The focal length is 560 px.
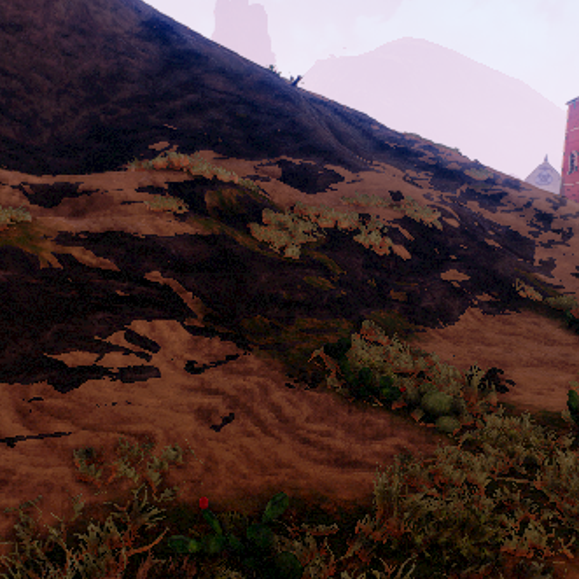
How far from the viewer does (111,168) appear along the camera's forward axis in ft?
41.5

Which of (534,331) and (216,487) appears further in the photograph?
(534,331)

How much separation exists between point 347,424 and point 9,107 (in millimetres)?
11278

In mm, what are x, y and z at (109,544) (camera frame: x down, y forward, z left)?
(1385, 2993, 955)

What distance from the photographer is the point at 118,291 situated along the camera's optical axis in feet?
19.1

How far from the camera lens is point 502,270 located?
11477mm

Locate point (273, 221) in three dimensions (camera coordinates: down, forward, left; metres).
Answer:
(-1.02, 9.11, 0.19)

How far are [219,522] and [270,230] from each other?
6201 mm

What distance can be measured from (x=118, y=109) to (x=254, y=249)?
811 cm

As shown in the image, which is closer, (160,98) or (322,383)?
(322,383)

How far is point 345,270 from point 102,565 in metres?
6.53

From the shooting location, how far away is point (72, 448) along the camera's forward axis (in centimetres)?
380

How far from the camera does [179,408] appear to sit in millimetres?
4522

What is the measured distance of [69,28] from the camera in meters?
15.0

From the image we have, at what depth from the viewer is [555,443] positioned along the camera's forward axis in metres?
4.54

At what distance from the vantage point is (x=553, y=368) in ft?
23.1

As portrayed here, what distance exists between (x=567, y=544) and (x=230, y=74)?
53.8 feet

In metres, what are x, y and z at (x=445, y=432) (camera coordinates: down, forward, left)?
(1.30, 4.79, -1.41)

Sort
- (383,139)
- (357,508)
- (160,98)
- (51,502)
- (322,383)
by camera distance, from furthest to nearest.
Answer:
(383,139), (160,98), (322,383), (357,508), (51,502)

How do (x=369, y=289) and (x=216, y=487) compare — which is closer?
(x=216, y=487)

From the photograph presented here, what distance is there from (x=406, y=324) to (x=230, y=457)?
4863mm

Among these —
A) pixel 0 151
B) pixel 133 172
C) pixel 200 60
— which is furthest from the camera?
pixel 200 60

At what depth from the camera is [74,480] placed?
3492 mm
